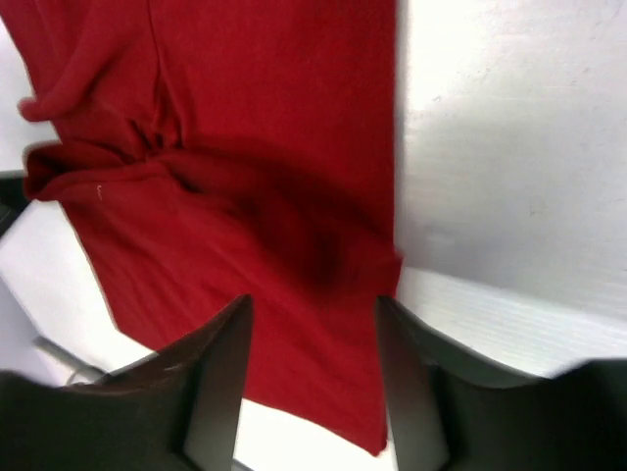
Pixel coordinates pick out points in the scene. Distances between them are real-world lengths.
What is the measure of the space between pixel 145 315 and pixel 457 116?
25.9 cm

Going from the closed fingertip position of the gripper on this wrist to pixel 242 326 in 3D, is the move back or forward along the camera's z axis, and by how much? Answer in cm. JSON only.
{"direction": "back", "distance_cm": 2.7}

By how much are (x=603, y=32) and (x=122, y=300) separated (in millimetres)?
320

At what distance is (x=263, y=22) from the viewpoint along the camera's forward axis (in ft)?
0.442

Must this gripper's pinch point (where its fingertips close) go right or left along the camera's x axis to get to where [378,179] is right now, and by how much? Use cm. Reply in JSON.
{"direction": "right", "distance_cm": 2.7}

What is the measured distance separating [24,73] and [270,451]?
1.201 ft

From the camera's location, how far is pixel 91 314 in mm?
456

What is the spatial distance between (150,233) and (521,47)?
209mm

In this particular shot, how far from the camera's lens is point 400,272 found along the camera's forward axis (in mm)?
167

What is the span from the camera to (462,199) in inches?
5.62

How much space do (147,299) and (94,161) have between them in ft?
0.339

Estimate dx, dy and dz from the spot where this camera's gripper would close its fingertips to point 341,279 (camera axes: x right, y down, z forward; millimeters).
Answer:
(15, -5, 26)

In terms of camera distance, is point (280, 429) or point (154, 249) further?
point (280, 429)

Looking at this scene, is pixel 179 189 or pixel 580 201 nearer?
pixel 580 201

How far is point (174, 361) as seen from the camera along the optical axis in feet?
0.275

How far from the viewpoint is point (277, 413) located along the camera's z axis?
0.311m

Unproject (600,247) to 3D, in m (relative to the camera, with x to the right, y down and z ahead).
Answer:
(0.095, 0.003, 0.126)

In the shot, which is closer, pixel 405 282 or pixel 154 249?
pixel 405 282

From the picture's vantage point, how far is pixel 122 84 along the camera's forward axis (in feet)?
0.592

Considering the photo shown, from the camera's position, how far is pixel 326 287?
178 millimetres

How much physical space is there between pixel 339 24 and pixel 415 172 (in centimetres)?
5.8

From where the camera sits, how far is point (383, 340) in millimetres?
121

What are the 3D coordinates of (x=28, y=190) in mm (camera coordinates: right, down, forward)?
(-190, -31, 259)

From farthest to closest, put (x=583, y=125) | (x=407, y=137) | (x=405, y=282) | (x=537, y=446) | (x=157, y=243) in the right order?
(x=157, y=243) > (x=405, y=282) > (x=407, y=137) > (x=583, y=125) > (x=537, y=446)

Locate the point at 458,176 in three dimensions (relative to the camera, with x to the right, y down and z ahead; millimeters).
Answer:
(53, -22, 139)

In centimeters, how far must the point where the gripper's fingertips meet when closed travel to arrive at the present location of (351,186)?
4.7

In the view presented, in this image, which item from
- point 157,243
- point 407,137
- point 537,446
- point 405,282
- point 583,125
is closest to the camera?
point 537,446
